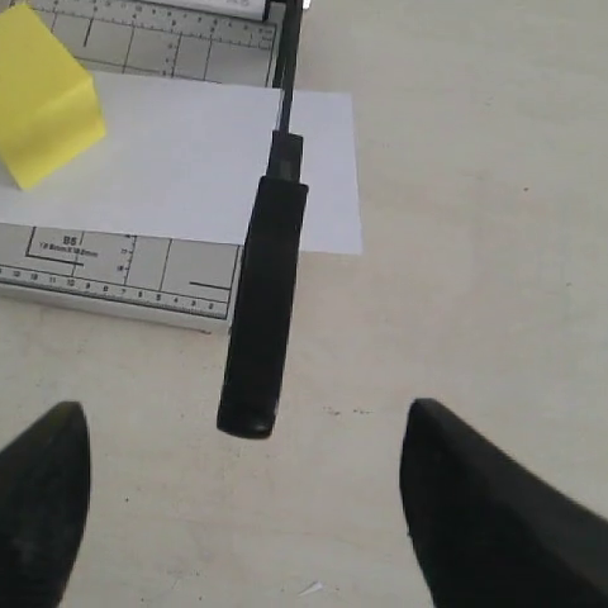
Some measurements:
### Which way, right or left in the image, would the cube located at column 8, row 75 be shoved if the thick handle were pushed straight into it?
left

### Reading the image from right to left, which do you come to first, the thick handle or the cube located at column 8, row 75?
the thick handle

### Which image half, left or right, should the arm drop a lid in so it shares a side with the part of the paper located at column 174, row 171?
left

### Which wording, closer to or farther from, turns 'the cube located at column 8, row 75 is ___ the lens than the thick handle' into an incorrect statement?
closer to

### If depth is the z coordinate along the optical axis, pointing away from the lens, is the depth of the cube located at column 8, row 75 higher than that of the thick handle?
yes

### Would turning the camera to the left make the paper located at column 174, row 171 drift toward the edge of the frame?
no

